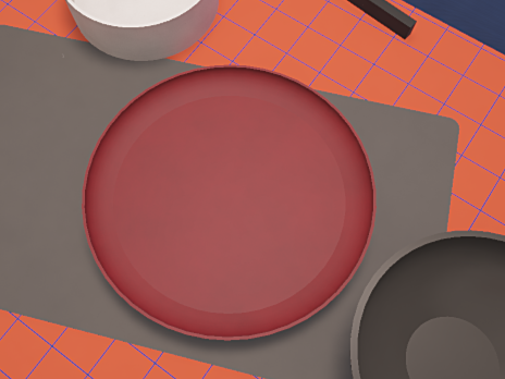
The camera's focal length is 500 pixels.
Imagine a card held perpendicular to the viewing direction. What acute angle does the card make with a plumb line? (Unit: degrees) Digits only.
68

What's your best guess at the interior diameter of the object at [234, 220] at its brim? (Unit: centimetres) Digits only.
21.6

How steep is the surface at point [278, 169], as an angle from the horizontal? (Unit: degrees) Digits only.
0

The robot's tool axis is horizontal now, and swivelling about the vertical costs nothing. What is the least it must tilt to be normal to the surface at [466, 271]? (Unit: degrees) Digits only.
45

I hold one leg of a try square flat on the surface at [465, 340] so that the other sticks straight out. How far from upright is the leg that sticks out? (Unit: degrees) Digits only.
0

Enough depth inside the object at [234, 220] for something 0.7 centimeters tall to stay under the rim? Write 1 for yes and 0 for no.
1

